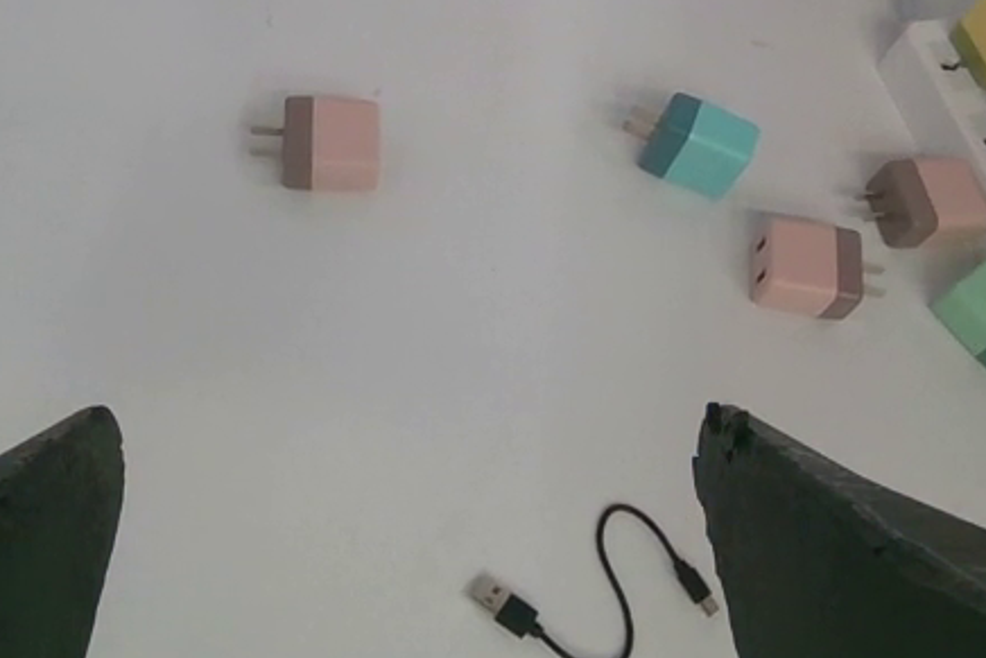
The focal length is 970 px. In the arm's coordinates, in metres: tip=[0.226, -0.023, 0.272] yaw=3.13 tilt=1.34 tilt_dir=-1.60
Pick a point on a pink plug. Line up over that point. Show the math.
Pink plug: pixel (331, 125)
Going straight down, the gripper lands at: (353, 648)
Offset right in the picture ≈ -0.018 m
Offset up in the picture ≈ 0.232 m
Picture right, in the arm's axes = (cos(yaw), sin(yaw)) = (cos(3.13), sin(3.13)) = (-1.000, 0.012)
Picture up, in the arm's axes = (-sin(yaw), cos(yaw)) = (-0.012, -1.000)
Move = offset right × picture right + offset up × picture up = -0.018 × (-1.000, 0.012) + 0.232 × (-0.012, -1.000) = (0.015, -0.232) m
Target = tip + move = (0.226, -0.023) + (0.015, -0.232) = (0.241, -0.255) m
Distance to move = √(0.015² + (-0.232)²) = 0.232 m
Lined up before moving (within 0.02 m)? 0.232 ≥ 0.02, so no
